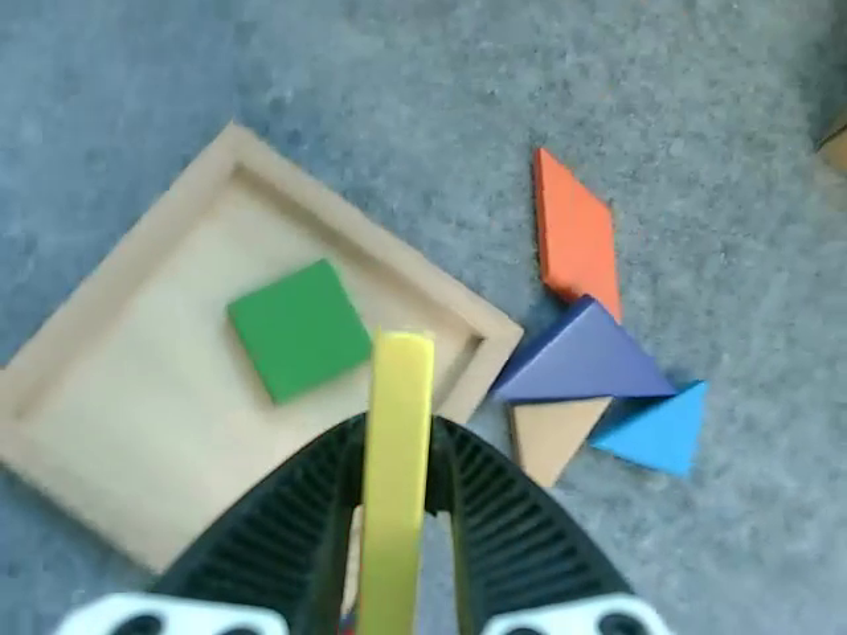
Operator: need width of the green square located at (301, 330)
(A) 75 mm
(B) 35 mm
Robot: B
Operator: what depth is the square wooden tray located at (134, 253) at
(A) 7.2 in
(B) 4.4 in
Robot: A
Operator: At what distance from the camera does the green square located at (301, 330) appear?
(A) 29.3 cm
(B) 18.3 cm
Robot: B
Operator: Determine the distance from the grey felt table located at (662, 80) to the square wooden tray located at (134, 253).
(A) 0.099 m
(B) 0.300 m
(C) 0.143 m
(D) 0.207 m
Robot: D
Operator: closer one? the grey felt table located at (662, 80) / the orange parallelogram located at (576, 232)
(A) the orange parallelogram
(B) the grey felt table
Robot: A
